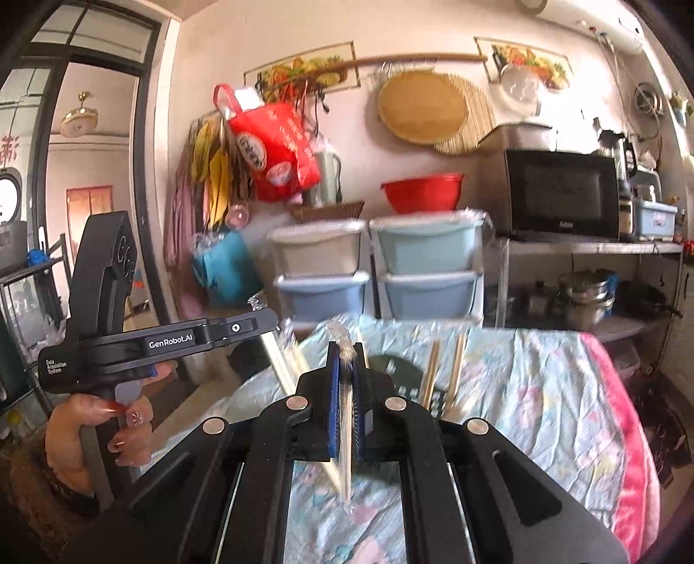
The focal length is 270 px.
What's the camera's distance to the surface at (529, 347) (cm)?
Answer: Close to 49.2 cm.
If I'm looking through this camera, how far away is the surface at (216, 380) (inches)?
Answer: That's 59.1 in.
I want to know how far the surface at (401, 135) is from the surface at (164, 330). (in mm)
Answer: Somewhere around 1070 mm.
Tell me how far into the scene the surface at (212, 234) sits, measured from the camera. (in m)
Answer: It's 1.067 m away.
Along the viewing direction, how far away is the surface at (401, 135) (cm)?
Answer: Roughly 92.3 cm from the viewpoint.
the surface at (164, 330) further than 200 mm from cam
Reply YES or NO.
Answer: NO
